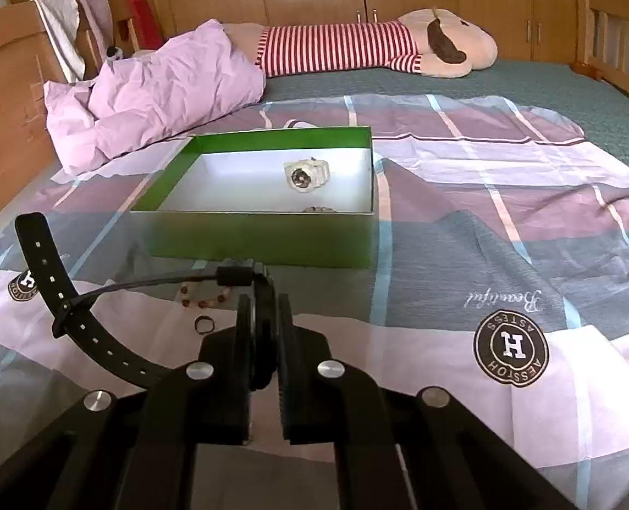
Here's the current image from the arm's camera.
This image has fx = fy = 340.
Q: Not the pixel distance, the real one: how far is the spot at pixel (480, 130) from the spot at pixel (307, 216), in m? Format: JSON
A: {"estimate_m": 0.468}
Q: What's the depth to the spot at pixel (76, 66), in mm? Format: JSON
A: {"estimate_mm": 630}
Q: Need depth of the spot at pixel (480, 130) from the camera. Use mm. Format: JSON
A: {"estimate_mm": 571}
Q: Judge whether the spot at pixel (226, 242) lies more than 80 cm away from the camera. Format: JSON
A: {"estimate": false}
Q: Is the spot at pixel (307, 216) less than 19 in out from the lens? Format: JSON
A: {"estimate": true}
